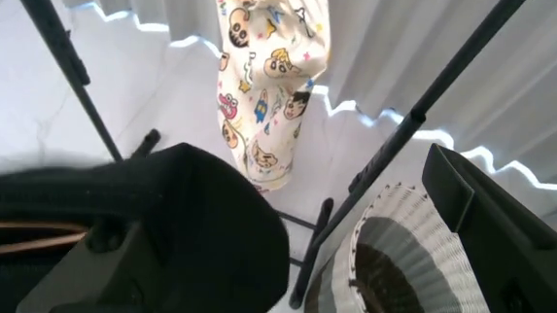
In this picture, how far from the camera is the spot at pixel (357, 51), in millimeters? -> In camera coordinates, the spot at pixel (357, 51) has a depth of 1157 mm.
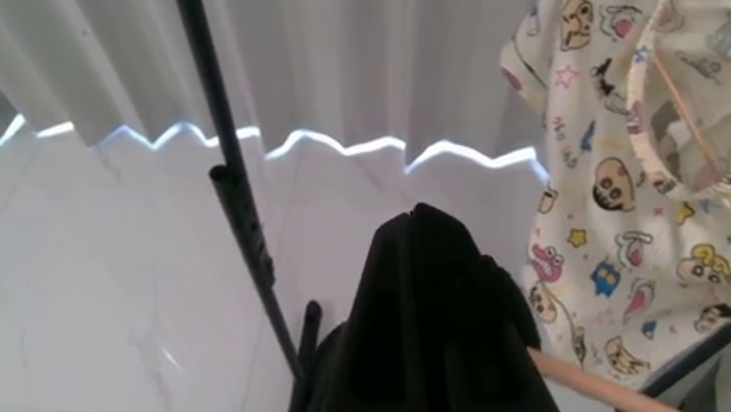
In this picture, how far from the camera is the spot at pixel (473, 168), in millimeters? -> In camera coordinates, the spot at pixel (473, 168) has a depth of 1560 mm.
